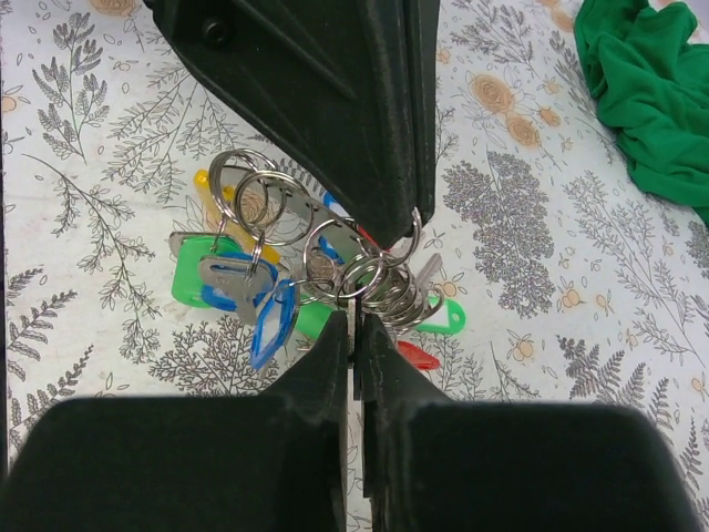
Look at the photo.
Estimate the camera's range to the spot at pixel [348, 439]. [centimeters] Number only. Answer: 8.6
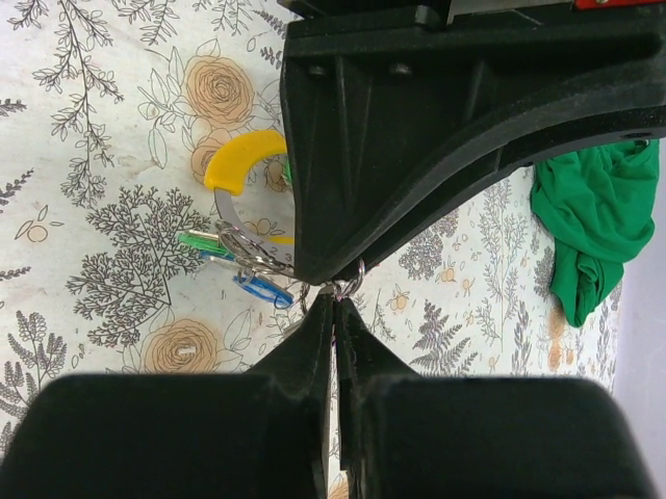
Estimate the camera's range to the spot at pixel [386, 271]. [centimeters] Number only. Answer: 30.2
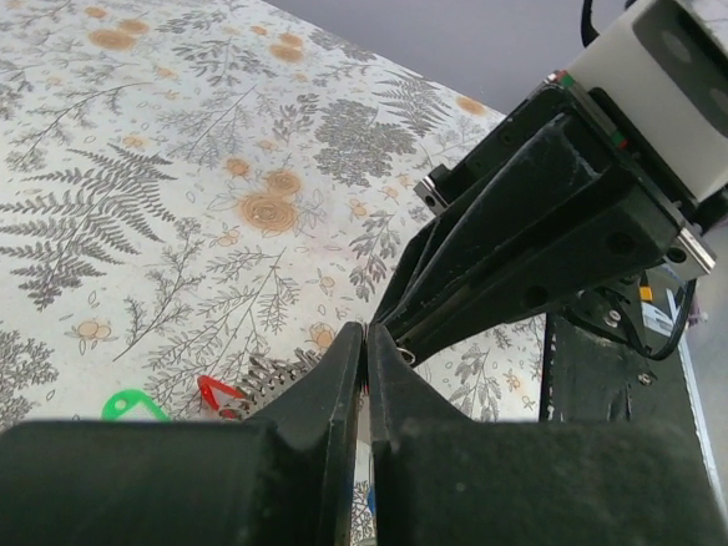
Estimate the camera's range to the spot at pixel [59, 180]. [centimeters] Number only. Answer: 33.0
